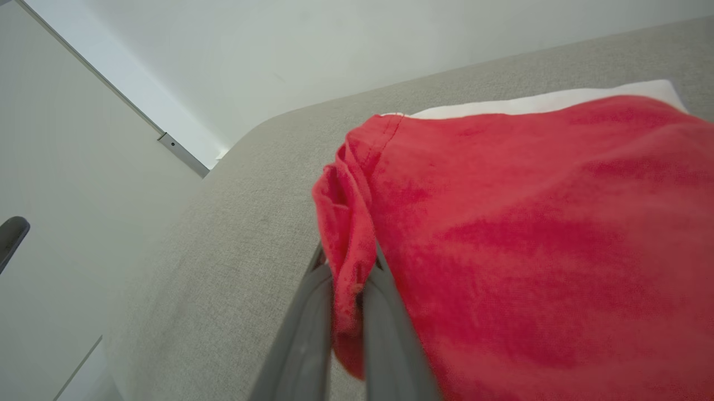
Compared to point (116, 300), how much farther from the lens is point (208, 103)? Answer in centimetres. 44.3
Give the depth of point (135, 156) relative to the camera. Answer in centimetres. 93.3
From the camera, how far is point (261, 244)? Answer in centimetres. 27.4
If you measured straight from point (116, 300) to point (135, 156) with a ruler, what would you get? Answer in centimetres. 73.4
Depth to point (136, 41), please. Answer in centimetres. 77.2
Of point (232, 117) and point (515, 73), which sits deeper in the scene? point (232, 117)
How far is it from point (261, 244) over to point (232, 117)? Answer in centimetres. 76.2
